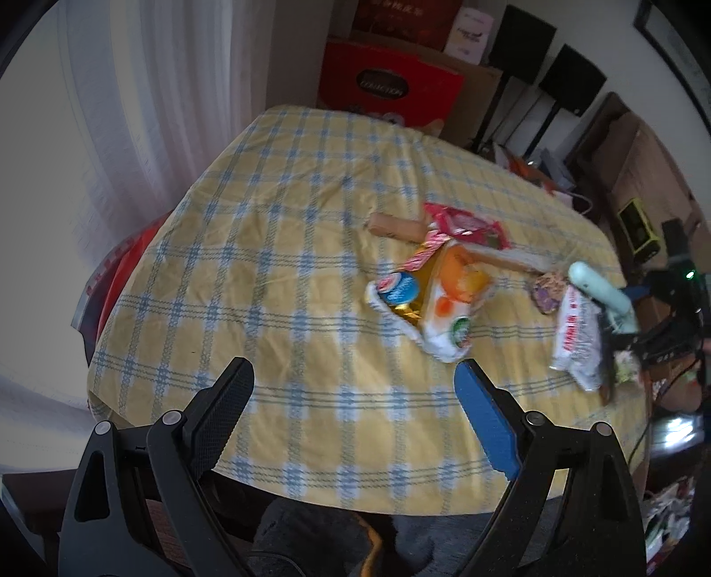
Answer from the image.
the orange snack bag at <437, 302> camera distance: 0.15 metres.
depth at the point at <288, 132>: 0.27 metres.
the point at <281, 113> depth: 0.30 metres.
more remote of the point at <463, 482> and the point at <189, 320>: The point at <189, 320>.
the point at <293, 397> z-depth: 0.14 metres.
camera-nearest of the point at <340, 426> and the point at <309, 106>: The point at <340, 426>.
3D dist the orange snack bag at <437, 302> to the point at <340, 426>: 0.09 metres.
